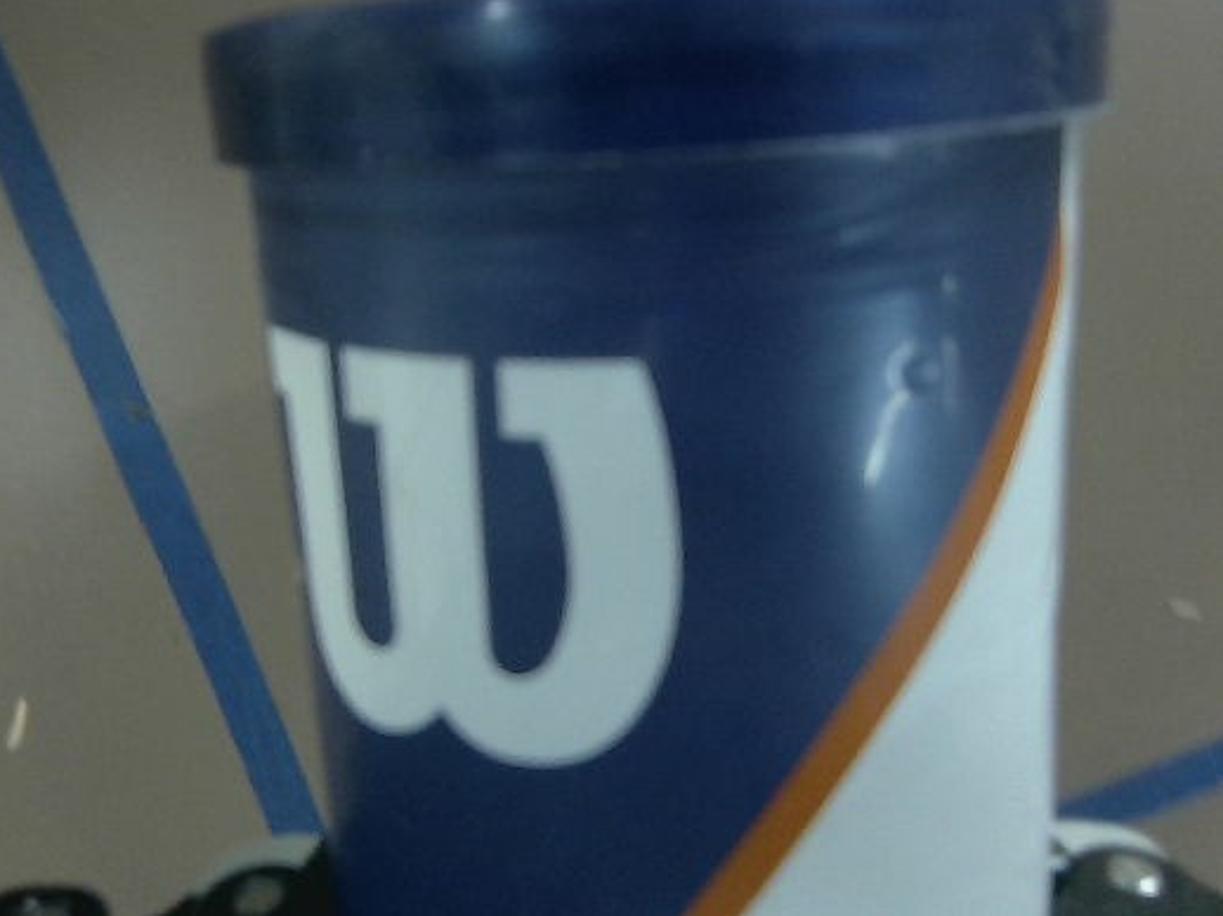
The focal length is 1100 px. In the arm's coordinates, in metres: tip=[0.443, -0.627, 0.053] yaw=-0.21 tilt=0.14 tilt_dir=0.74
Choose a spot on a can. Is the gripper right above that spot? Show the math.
Can: pixel (671, 275)
Where the gripper would land: (616, 645)
Offset right in the image ~ -0.010 m, after correcting for the viewing angle (in raw pixels, the point is right of the landing spot)
Offset up in the image ~ 0.062 m
Image right, in the arm's axes = (cos(yaw), sin(yaw)) = (cos(-0.21), sin(-0.21)) = (0.978, -0.208)
Image up, in the arm's axes = (-sin(yaw), cos(yaw)) = (0.208, 0.978)
Move = offset right * image right + offset up * image up = -0.010 * (0.978, -0.208) + 0.062 * (0.208, 0.978) = (0.003, 0.063) m
Goal = tip + move = (0.443, -0.627) + (0.003, 0.063) = (0.446, -0.564) m
Length of the move = sqrt(0.003**2 + 0.063**2) = 0.063 m
Lined up (within 0.02 m)? 0.063 >= 0.02, so no
